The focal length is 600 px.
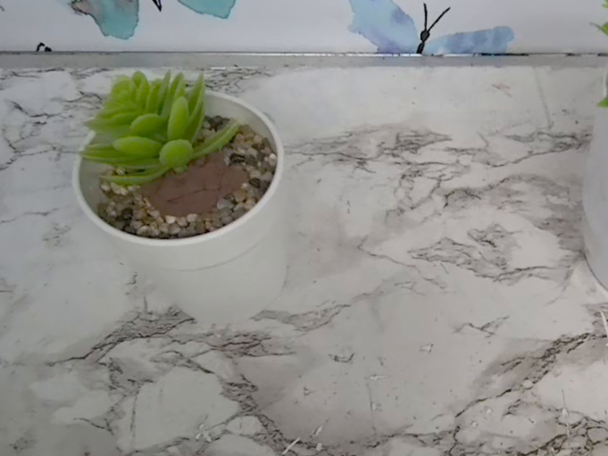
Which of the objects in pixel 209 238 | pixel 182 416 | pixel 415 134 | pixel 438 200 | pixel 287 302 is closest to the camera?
pixel 209 238

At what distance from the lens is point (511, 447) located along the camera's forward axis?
11.83 inches

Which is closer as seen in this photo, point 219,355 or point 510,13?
point 219,355

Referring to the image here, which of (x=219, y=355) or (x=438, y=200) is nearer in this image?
(x=219, y=355)

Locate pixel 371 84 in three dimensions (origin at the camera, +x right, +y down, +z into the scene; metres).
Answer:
(0.054, -0.098, 0.471)

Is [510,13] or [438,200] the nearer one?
[438,200]

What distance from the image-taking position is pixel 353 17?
0.498 metres

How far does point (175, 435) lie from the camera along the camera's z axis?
1.100ft

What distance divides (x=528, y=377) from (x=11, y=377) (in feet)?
0.910

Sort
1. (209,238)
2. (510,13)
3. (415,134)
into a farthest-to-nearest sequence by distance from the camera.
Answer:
1. (510,13)
2. (415,134)
3. (209,238)

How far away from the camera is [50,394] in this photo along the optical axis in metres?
0.359

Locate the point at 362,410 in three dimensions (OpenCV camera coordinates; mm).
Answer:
(32, 94, 327)

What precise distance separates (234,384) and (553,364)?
7.11 inches

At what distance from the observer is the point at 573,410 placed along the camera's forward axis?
0.307 m

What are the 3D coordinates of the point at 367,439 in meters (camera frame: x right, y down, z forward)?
(0.033, 0.106, 0.317)

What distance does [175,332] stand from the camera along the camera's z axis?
1.215 ft

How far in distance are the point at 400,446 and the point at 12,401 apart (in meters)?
0.200

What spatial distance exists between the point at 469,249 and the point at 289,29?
0.228m

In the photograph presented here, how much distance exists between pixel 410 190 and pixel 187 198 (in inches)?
6.08

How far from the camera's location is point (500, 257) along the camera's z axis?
1.218 feet

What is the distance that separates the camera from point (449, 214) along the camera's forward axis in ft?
1.298

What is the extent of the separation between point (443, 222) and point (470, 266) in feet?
0.119

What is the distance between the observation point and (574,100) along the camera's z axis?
44.3 centimetres
